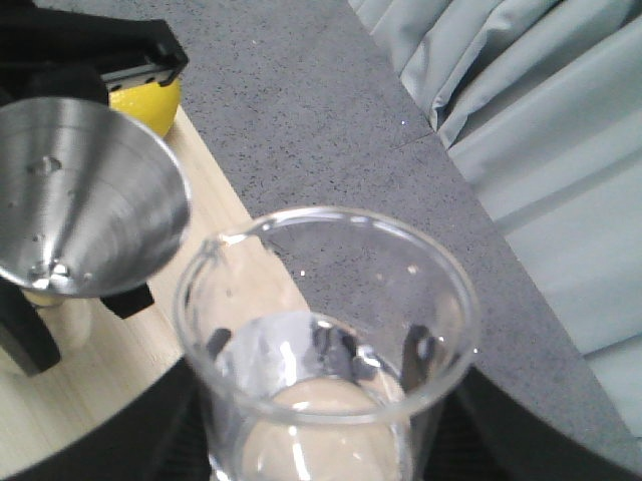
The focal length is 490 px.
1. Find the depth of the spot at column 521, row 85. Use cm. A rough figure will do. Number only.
53
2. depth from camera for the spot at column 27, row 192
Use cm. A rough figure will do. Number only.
12
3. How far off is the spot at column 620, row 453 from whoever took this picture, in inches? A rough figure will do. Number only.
22
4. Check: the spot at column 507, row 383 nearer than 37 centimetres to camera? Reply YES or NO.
NO.
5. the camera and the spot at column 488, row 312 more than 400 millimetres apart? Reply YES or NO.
YES.
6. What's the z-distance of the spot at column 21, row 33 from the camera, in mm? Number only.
137
